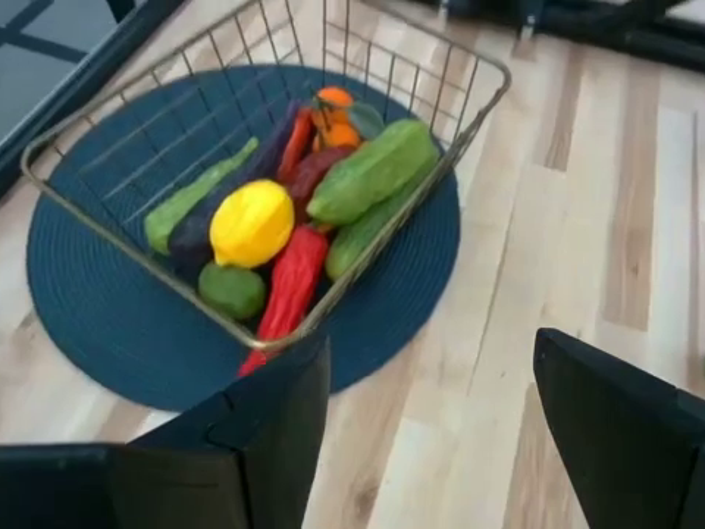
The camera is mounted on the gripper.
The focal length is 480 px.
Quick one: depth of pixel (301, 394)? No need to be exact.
3 inches
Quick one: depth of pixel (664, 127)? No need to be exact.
20 inches
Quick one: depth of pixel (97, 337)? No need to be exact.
15 inches
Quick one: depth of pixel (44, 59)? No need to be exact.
71 inches
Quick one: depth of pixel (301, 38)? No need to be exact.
23 inches
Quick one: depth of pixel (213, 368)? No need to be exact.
15 inches
